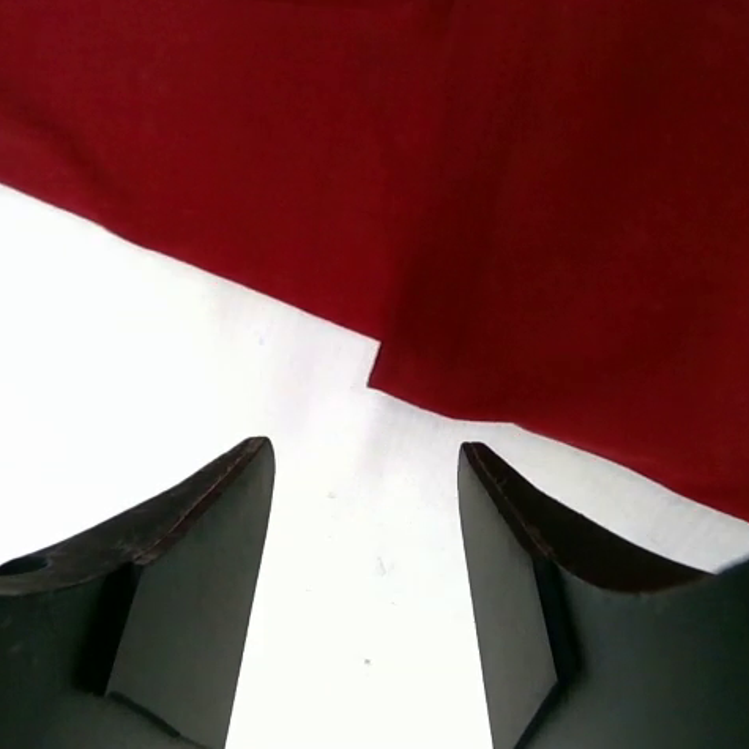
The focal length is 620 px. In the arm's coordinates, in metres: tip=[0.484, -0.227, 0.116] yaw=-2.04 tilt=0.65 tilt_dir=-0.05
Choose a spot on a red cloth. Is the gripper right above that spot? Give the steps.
Red cloth: pixel (603, 213)
Spot straight below the gripper: (435, 369)
Offset right in the picture ≈ 0.051 m
Offset up in the picture ≈ 0.054 m
Picture right, in the arm's axes = (cos(yaw), sin(yaw)) = (cos(-2.04), sin(-2.04)) = (-0.452, -0.892)
Picture up, in the arm's axes = (-sin(yaw), cos(yaw)) = (0.892, -0.452)
Move = offset right × picture right + offset up × picture up = 0.051 × (-0.452, -0.892) + 0.054 × (0.892, -0.452) = (0.025, -0.070) m
Target = tip + move = (0.484, -0.227) + (0.025, -0.070) = (0.509, -0.297) m
Distance to move = √(0.025² + (-0.070)²) = 0.074 m
Lined up (within 0.02 m)? 0.074 ≥ 0.02, so no
